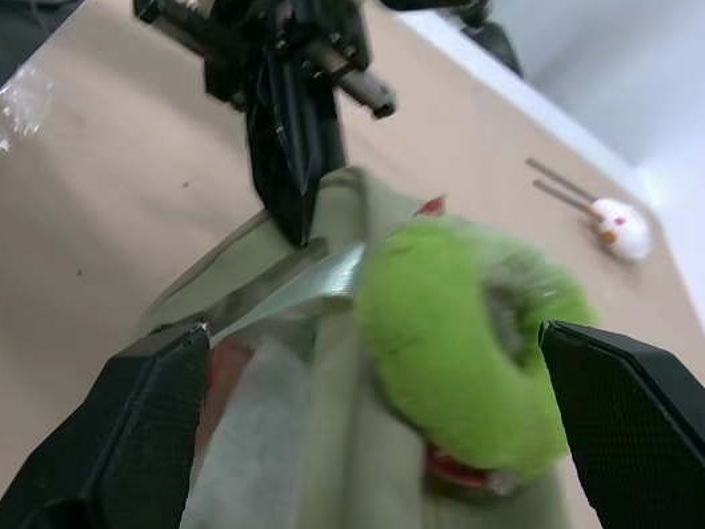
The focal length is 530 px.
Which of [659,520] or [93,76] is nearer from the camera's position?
[659,520]

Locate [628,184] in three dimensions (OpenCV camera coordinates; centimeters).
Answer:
(41.6, -12.0, 81.4)

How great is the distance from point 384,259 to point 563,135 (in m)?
0.755

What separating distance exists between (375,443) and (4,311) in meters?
0.185

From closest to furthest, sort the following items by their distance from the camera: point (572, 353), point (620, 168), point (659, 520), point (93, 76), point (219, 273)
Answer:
point (659, 520) → point (572, 353) → point (219, 273) → point (93, 76) → point (620, 168)

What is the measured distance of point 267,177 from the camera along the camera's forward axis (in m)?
0.188

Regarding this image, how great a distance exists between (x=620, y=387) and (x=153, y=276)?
234mm

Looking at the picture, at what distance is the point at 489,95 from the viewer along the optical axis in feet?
2.275

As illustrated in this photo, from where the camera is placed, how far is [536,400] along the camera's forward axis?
0.114 meters

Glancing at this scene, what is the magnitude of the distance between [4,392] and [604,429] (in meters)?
0.211

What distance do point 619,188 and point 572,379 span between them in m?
0.809

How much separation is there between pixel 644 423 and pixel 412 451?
0.052m

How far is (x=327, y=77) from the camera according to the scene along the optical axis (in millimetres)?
206

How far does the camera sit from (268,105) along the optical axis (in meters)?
0.186

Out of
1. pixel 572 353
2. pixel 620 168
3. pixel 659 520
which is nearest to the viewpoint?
pixel 659 520

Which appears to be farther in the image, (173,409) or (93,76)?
(93,76)

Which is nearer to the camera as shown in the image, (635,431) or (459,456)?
(635,431)

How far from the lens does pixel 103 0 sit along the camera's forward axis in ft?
1.209

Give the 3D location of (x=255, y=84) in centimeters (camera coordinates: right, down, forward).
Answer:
(-3.5, -6.5, 19.1)

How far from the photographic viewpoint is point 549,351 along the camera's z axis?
0.348 ft

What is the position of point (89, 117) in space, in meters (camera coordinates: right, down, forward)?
(-0.153, -0.085, 0.300)

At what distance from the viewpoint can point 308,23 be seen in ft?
0.602

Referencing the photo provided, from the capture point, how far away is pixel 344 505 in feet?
0.348
